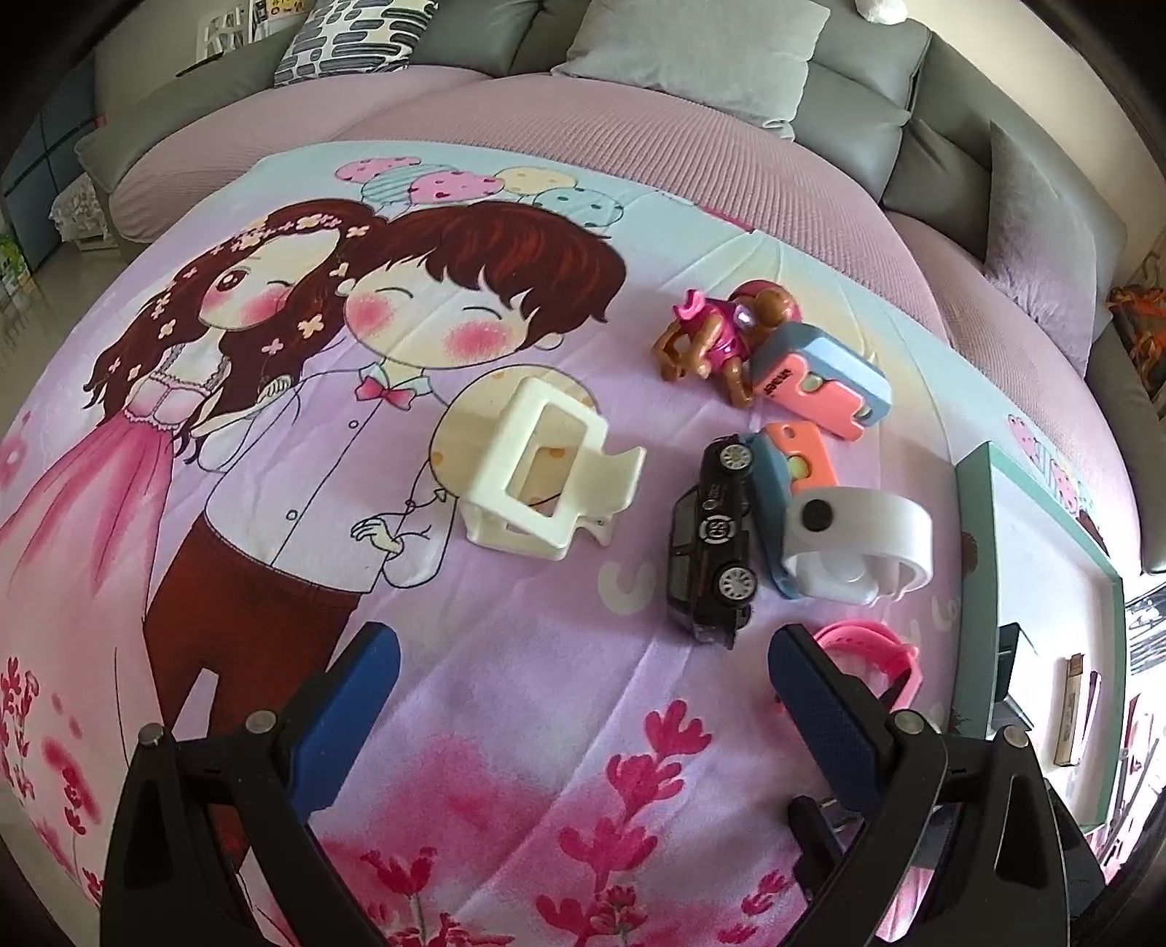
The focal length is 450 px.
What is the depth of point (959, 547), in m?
0.18
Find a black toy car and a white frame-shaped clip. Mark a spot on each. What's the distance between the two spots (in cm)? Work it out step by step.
Black toy car: pixel (710, 577), depth ≈ 12.7 cm
White frame-shaped clip: pixel (601, 481), depth ≈ 14.0 cm
Gap in the image plane ≈ 4.3 cm
Depth gap = 14.0 − 12.7 = 1.3 cm
Distance = √(gap in the image plane² + depth gap²) = √(4.3² + 1.3²) = 4.5 cm
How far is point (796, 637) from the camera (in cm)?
9.7
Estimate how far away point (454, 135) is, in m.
0.32
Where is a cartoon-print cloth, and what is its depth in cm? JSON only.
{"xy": [565, 774], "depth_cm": 11.8}
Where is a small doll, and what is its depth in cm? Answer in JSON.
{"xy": [722, 330], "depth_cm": 16.8}
